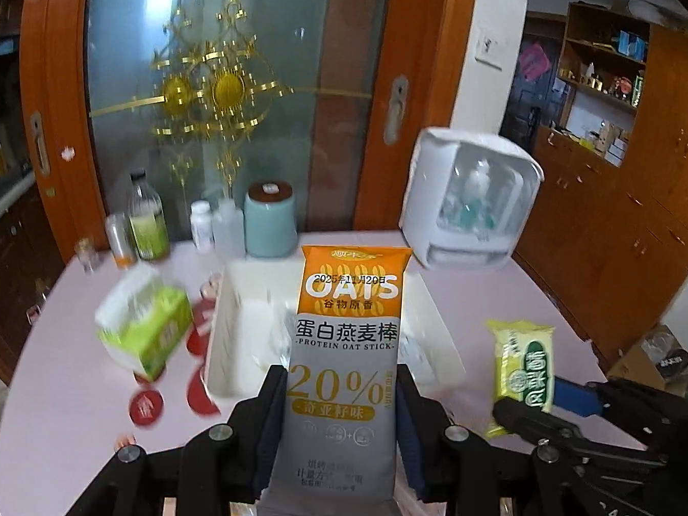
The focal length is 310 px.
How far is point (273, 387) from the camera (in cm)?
10.2
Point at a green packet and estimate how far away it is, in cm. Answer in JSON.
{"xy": [524, 351], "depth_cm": 15.8}
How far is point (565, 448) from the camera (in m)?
0.10
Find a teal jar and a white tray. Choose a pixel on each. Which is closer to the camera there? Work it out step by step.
Teal jar: pixel (272, 235), depth ~ 60.1 cm
White tray: pixel (257, 288), depth ~ 51.8 cm
Depths: 51.8 < 60.1
Closer: white tray
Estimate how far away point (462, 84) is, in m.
0.54
